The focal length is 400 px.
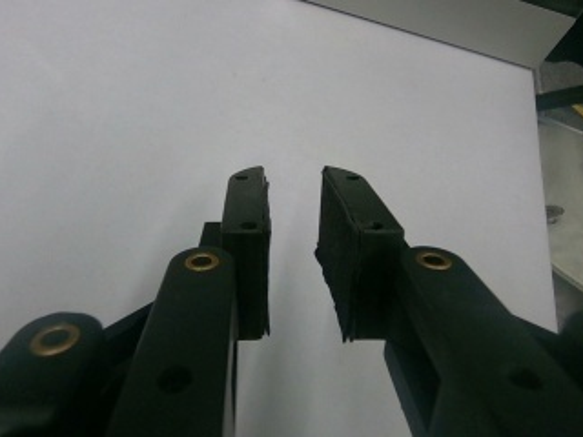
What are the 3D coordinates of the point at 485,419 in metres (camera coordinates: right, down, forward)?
(0.026, 0.027, 0.054)

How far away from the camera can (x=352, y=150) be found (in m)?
0.171

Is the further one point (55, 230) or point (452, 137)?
point (452, 137)

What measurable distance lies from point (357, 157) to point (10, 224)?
13.1 cm

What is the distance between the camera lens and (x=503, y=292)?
6.19 inches

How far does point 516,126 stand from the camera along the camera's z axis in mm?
208

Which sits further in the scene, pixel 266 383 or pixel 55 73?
pixel 55 73

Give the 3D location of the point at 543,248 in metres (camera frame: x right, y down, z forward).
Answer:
(0.107, 0.013, 0.174)

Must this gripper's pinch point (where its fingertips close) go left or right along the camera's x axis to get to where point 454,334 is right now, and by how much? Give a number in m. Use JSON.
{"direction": "right", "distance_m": 0.028}

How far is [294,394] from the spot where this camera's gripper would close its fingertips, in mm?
60

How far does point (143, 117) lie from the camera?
0.151 metres

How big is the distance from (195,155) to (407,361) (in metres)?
0.106

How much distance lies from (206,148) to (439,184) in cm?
10.1

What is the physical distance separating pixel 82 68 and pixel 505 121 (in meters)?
0.201

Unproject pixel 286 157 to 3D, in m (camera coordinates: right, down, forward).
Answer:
(-0.002, -0.025, 0.160)

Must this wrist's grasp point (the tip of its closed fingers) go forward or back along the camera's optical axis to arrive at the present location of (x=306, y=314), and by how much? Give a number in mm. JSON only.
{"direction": "forward", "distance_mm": 26}

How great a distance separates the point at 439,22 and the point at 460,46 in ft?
0.057

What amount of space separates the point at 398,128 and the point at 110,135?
12.4cm

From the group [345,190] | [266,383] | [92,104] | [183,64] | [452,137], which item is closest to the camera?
[345,190]

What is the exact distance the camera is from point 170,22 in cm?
17.8

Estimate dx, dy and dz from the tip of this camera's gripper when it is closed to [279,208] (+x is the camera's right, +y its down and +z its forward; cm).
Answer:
(-0.3, 0.1, 4.1)

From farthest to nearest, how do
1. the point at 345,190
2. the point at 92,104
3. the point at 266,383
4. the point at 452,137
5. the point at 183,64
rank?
the point at 452,137
the point at 183,64
the point at 92,104
the point at 266,383
the point at 345,190

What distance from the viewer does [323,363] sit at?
0.127 meters

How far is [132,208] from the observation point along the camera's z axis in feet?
0.438

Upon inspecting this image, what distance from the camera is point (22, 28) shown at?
154 millimetres

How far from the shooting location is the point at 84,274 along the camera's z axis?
12.0 centimetres
